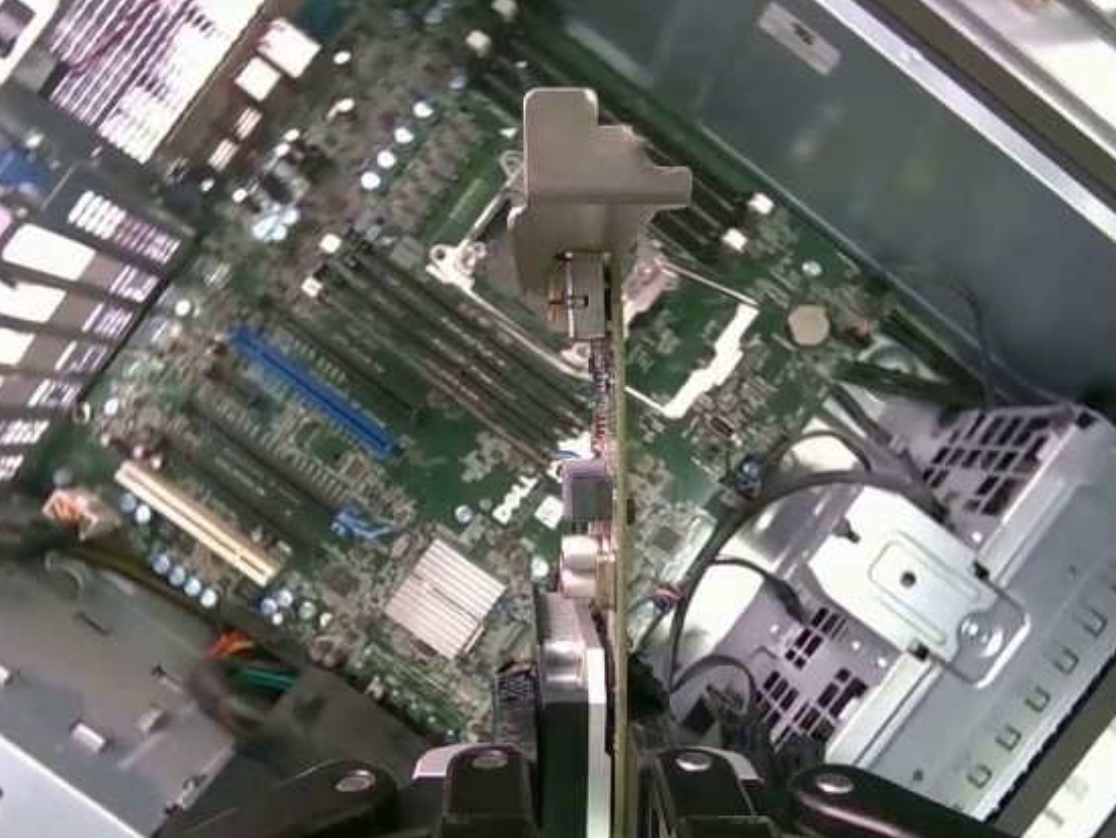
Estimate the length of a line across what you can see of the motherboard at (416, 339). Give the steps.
True span ≈ 28.2 cm
Endpoints: (219, 189), (690, 548)
Apparent span = √((690 - 219)² + (548 - 189)²) = 592 px
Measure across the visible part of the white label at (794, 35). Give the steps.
True span ≈ 3.0 cm
Endpoints: (765, 12), (834, 66)
Apparent span = √((834 - 765)² + (66 - 12)²) = 88 px
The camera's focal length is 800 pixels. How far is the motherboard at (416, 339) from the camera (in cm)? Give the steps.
Distance from the camera = focal length × true span / apparent span = 800 × 28.2 / 592 = 38.1 cm
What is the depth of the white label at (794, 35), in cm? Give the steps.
Distance from the camera = focal length × true span / apparent span = 800 × 3.0 / 88 = 27.3 cm
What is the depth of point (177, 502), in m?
0.369
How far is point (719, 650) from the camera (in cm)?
40.8
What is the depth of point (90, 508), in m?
0.365
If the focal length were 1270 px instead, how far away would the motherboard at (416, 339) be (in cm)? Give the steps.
Distance from the camera = focal length × true span / apparent span = 1270 × 28.2 / 592 = 60.5 cm
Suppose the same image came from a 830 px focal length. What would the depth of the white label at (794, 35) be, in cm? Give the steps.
Distance from the camera = focal length × true span / apparent span = 830 × 3.0 / 88 = 28.3 cm
